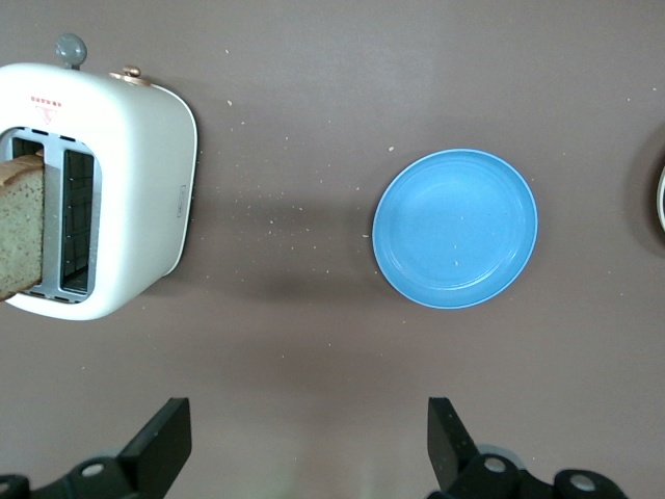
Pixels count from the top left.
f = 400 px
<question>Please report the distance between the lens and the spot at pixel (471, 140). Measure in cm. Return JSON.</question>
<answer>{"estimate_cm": 47.7}</answer>
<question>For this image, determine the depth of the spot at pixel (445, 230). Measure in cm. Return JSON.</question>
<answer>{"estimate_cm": 50.3}</answer>
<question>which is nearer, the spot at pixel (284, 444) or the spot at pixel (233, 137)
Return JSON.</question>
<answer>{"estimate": "spot at pixel (233, 137)"}</answer>
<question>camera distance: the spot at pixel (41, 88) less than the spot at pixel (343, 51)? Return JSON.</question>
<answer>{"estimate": true}</answer>
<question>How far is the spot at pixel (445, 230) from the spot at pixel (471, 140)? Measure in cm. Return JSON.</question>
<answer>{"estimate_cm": 11.1}</answer>
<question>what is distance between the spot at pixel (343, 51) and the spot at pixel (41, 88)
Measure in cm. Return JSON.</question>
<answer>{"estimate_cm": 29.3}</answer>
